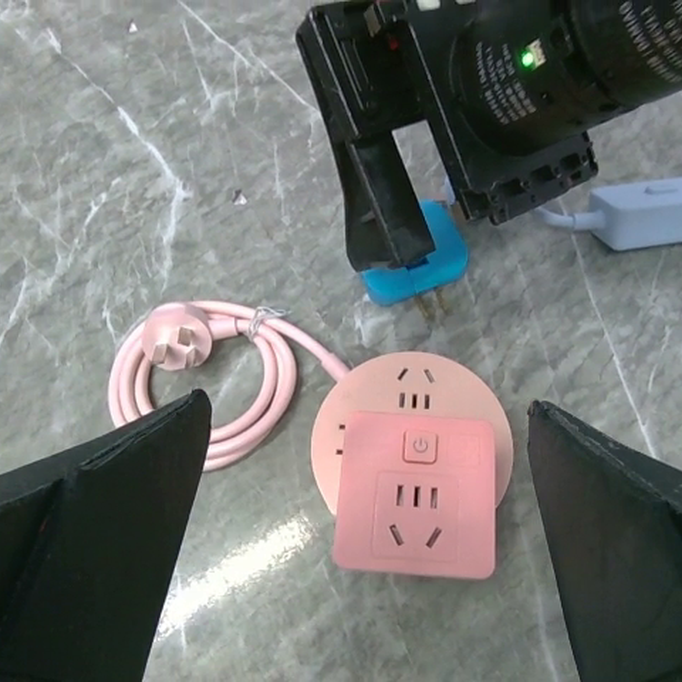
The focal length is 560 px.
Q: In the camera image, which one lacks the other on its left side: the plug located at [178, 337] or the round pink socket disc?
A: The plug
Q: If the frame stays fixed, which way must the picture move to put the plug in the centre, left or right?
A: Right
